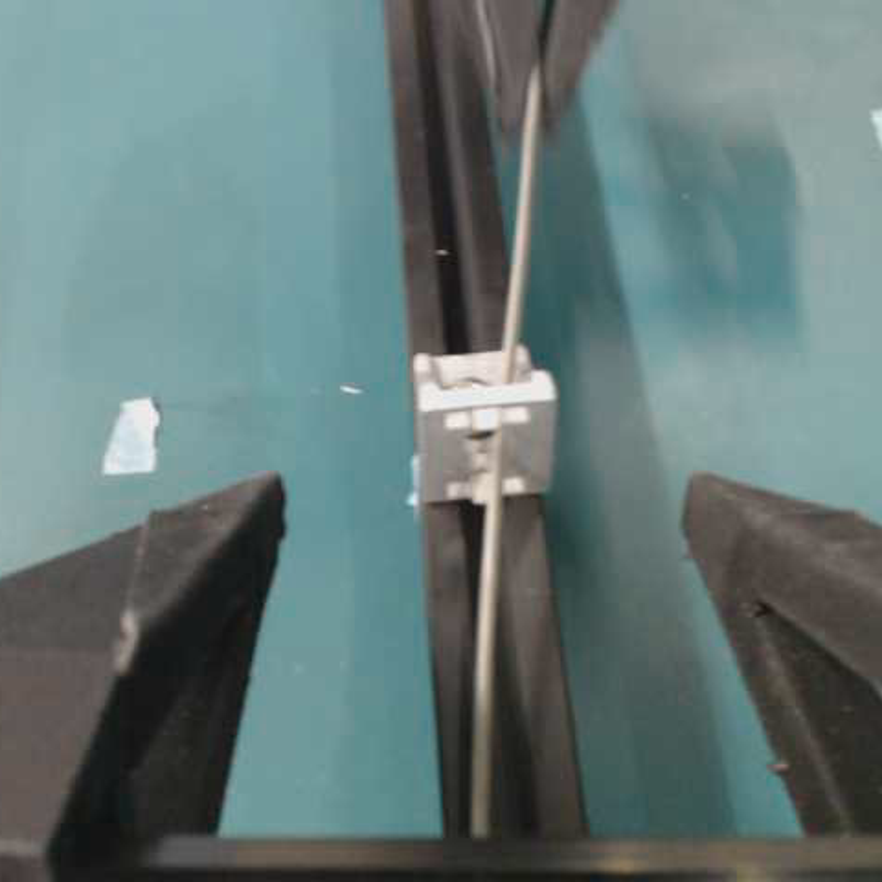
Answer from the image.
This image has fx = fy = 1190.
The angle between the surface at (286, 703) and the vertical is 90 deg.
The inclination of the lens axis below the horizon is 57 deg.
